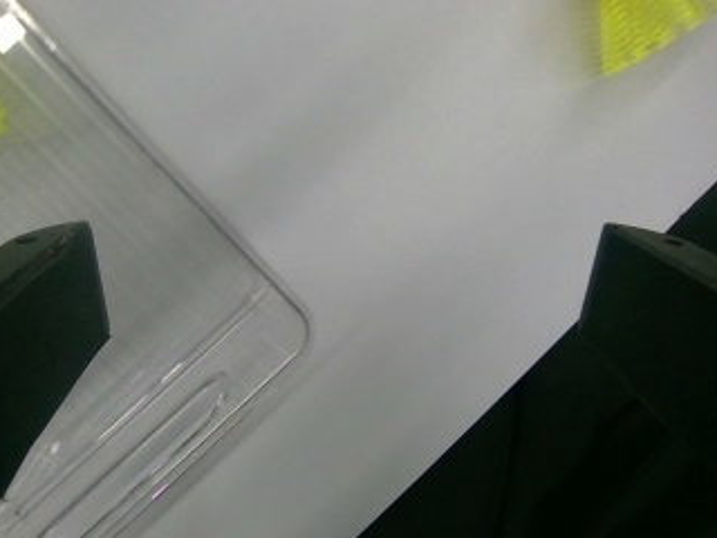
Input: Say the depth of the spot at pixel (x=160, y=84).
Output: 17.3 cm
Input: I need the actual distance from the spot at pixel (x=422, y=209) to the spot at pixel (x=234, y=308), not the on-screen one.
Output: 9.0 cm
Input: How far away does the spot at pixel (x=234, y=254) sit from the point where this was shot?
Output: 19.1 cm
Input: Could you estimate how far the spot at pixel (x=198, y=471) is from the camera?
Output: 20.1 cm
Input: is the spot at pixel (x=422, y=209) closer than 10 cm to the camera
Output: no
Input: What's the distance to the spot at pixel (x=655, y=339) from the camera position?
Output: 7.9 cm
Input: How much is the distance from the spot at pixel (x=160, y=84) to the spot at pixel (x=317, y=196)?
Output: 7.2 cm
